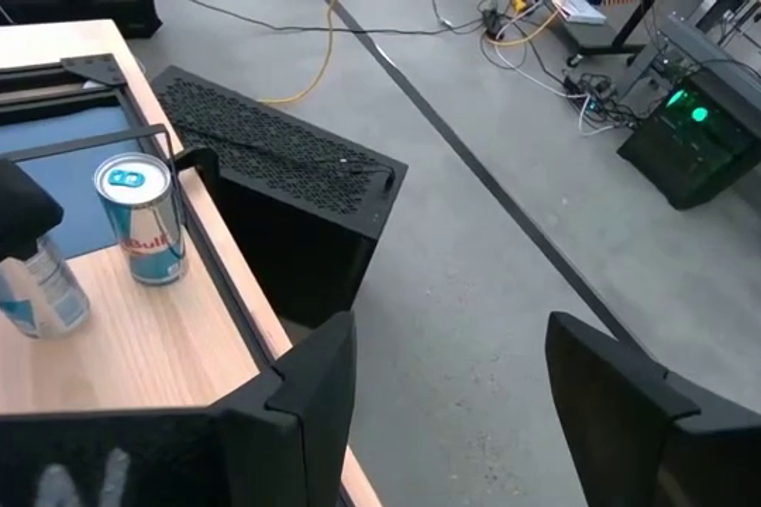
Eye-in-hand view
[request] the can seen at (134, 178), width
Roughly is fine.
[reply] The can seen at (134, 178) measures 0.05 m across.
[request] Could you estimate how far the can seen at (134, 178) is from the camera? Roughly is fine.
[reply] The distance from the camera to the can seen at (134, 178) is 0.35 m.
